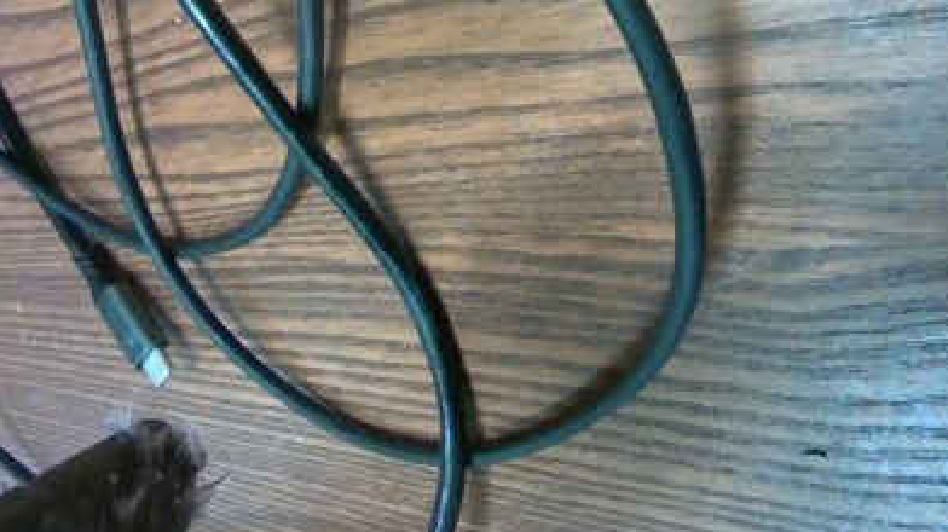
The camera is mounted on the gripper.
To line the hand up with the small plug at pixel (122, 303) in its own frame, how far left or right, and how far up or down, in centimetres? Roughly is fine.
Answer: 12 cm to the left, then 4 cm down.
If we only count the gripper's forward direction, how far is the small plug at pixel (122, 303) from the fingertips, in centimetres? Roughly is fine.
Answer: Roughly 9 cm.
